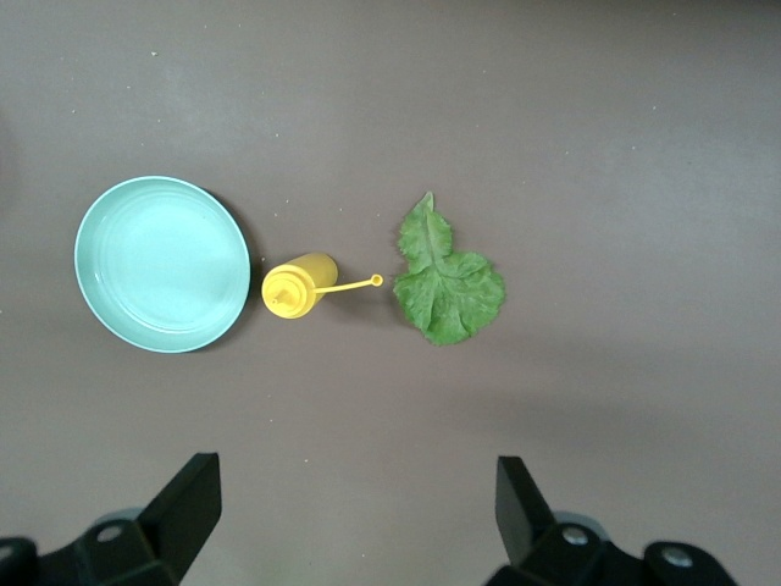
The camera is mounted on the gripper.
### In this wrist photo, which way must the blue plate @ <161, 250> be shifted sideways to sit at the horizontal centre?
right

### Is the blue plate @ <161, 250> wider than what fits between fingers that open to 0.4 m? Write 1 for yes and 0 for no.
0

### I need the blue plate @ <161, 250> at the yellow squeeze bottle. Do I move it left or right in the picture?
right

